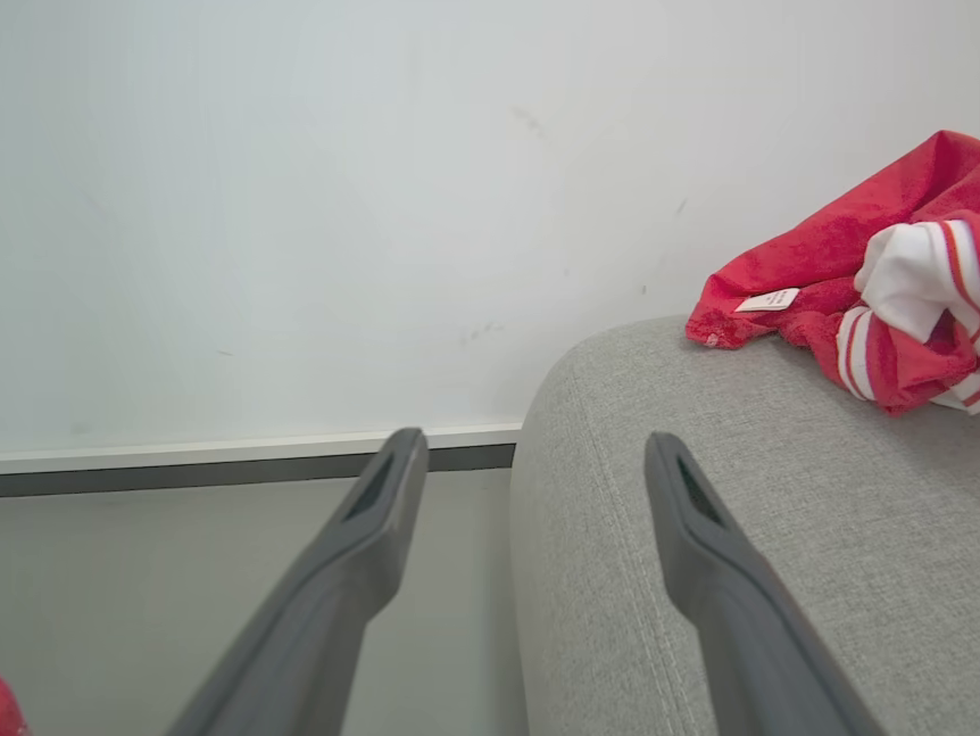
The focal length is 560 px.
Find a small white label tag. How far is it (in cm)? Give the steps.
Pixel: (772, 300)
Endpoints: (736, 311), (797, 295)
Size in pixels = sqrt((797 - 736)^2 + (311 - 295)^2) = 63 px
True size ≈ 3.5 cm
Distance from the camera = focal length * true size / size in pixels = 560 * 3.5 / 63 = 31.1 cm
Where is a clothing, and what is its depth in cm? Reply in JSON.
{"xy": [974, 306], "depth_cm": 21.5}
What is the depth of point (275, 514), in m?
0.689
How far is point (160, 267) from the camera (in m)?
0.558
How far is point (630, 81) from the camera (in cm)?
50.6
